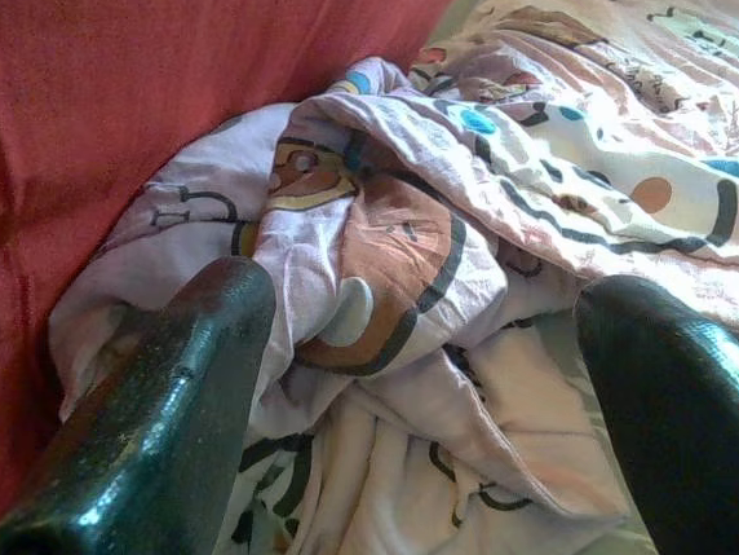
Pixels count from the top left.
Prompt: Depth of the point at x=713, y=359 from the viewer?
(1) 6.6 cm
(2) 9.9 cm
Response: (1)

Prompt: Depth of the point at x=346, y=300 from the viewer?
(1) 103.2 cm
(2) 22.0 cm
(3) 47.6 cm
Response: (2)

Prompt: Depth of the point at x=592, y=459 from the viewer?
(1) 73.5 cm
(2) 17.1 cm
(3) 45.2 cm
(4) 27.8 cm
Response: (4)

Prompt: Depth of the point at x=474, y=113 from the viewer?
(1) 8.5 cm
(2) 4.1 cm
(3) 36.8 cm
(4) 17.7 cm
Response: (3)

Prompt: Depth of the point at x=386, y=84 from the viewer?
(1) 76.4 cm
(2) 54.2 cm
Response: (2)

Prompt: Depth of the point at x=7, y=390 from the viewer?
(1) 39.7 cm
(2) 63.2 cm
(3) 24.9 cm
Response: (3)

